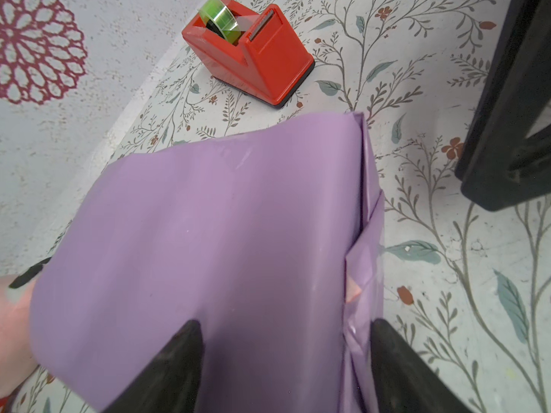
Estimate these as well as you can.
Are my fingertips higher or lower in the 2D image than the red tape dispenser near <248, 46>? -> lower
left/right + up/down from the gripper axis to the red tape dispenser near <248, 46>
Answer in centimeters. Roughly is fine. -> left: 3 / up: 9
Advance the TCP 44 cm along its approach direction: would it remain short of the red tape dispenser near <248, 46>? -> no
